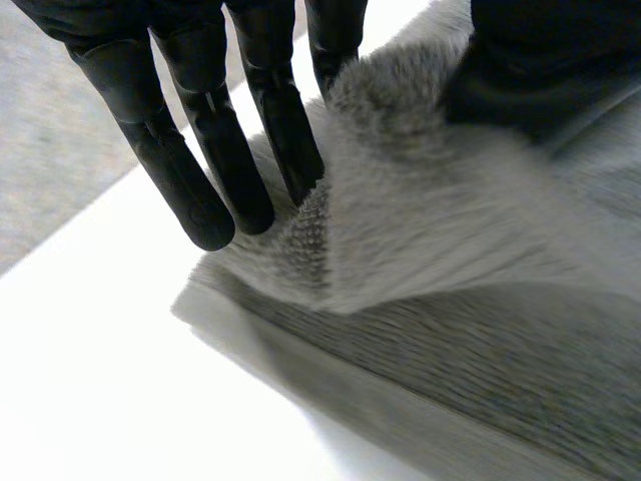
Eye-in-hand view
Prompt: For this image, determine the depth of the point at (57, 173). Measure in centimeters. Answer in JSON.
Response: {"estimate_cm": 53.4}

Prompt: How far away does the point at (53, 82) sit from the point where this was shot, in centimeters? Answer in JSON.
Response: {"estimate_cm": 50.1}

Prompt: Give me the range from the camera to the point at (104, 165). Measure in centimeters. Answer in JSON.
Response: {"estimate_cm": 56.0}

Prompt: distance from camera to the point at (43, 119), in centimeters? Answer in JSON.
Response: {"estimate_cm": 50.8}

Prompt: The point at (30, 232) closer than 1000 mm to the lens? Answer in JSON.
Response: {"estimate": true}

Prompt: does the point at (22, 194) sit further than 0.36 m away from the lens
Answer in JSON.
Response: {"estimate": true}

